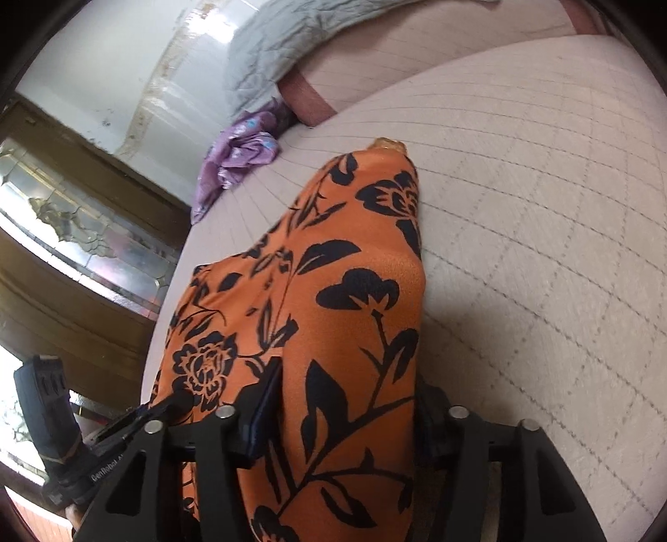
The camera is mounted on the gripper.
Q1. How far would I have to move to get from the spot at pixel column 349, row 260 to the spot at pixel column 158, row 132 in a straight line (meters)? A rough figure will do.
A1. 1.24

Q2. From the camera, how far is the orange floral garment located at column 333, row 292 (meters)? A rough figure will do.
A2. 0.10

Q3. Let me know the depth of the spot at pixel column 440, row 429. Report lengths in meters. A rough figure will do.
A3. 0.07

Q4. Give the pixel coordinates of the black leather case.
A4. not visible

